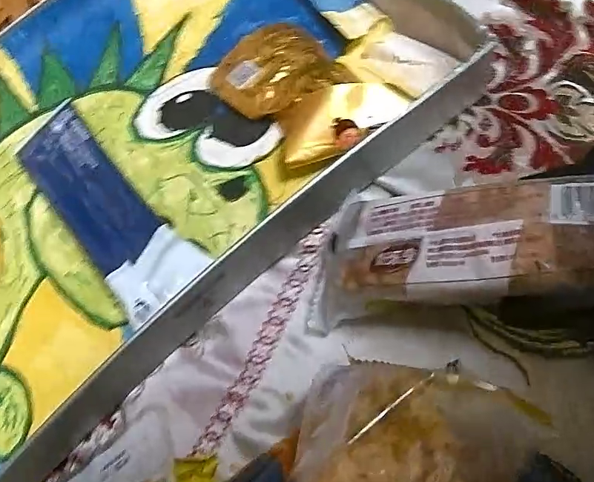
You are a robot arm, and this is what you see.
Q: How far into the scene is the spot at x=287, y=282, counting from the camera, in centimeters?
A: 22.4cm
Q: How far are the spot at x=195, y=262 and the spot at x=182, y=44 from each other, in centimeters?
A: 15.7cm
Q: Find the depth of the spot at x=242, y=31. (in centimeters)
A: 30.3cm
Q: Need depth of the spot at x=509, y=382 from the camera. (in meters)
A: 0.177m
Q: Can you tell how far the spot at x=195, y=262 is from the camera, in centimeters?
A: 22.0cm
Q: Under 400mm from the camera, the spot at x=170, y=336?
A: yes
